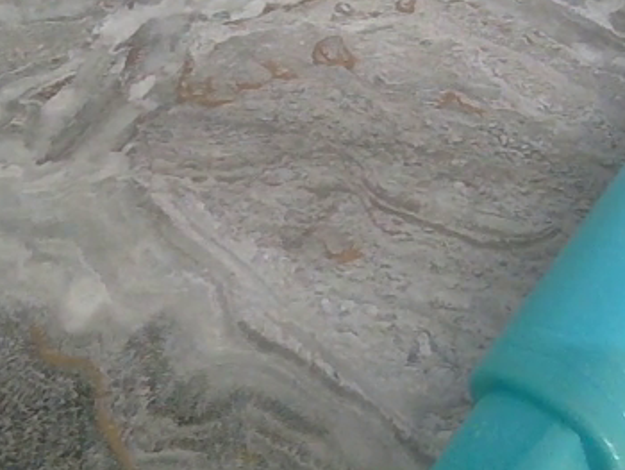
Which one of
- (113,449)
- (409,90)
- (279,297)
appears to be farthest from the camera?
(409,90)

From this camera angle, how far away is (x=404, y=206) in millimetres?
188

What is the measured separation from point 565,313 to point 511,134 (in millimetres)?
79

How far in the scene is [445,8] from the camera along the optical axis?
233 millimetres

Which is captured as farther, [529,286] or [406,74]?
[406,74]

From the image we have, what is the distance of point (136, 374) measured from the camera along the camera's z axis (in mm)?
162

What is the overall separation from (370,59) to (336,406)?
112 millimetres

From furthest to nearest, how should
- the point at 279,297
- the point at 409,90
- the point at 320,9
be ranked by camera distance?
the point at 320,9 > the point at 409,90 > the point at 279,297

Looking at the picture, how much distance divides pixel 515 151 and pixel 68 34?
149mm

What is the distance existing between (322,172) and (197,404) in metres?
0.072

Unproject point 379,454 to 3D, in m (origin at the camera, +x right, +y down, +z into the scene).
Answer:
(0.014, 0.046, 0.152)

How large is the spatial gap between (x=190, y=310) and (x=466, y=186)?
0.080 m

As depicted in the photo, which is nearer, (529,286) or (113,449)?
(113,449)

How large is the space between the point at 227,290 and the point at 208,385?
2.5 centimetres

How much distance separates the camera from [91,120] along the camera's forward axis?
0.207 m

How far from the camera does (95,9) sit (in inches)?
9.30

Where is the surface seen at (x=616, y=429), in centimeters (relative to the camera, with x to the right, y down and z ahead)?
(5.3, 3.4, 12.6)

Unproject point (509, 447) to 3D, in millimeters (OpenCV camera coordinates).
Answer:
(34, 37, 127)

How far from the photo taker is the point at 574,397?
0.416 ft

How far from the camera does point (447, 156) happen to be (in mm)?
197

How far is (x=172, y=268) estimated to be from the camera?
0.583 feet

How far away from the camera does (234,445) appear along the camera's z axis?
15.3 centimetres
